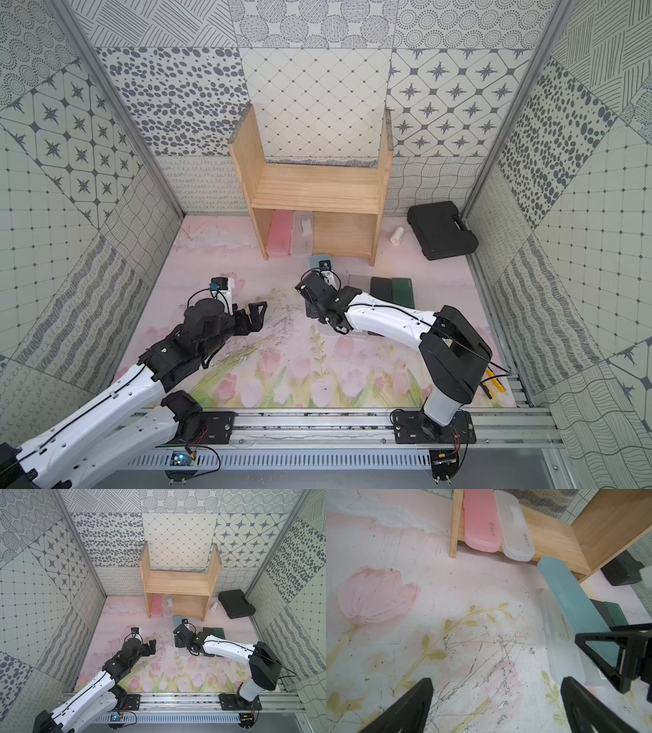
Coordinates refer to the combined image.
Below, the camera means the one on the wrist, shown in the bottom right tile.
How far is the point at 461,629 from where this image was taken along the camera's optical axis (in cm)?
26.4

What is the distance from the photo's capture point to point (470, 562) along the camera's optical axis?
1.113ft

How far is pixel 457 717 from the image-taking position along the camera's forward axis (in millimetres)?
207

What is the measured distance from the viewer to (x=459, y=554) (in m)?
0.34

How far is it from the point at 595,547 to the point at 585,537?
0.06 m

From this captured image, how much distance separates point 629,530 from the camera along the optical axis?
0.29 metres

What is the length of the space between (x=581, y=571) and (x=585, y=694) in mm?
397

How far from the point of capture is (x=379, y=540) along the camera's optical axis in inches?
11.51

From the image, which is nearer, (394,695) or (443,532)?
(394,695)

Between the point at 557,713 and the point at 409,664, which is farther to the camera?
the point at 557,713

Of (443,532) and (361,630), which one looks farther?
(443,532)

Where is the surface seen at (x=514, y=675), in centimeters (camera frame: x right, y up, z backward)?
(4.9, -11.3, -25.6)

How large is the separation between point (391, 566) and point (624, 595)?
0.76 metres

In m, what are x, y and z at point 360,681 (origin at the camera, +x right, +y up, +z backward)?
(-0.171, -0.088, -0.195)

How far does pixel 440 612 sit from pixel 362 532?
22.4cm

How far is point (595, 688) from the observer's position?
29.4 centimetres

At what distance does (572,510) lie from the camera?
1.679 feet

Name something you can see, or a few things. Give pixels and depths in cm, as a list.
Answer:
- light blue case (573, 607): 22.5 cm
- pink pencil case (480, 523): 27.8 cm
